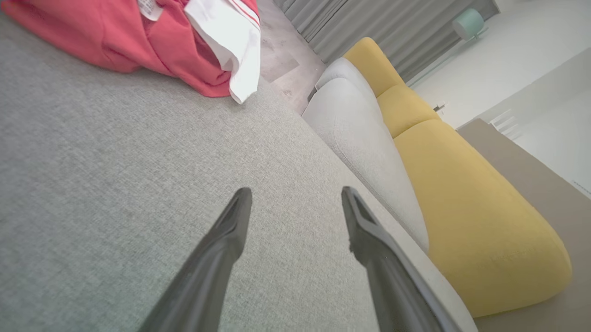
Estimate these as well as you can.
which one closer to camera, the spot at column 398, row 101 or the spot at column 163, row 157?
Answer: the spot at column 163, row 157
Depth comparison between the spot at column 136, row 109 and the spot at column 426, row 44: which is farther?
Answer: the spot at column 426, row 44
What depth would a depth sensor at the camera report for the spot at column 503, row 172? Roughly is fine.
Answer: ~1.2 metres
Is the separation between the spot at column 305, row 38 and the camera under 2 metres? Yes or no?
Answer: no
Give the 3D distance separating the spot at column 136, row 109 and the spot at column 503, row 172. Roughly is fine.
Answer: ~1.6 metres
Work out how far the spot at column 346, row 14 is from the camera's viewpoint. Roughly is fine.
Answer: ~3.0 metres
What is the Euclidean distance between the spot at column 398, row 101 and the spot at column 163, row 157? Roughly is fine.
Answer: ~2.3 metres
